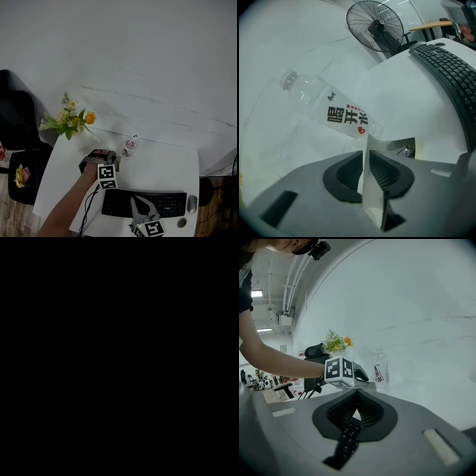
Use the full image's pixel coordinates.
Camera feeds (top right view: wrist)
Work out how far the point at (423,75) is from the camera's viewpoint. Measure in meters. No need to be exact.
0.16 meters
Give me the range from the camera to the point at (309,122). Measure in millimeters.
176 millimeters
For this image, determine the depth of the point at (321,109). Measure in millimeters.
78 millimeters
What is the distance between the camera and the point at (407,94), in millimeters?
186 millimeters
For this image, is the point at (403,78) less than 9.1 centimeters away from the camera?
no
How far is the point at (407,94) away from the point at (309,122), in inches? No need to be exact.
12 inches
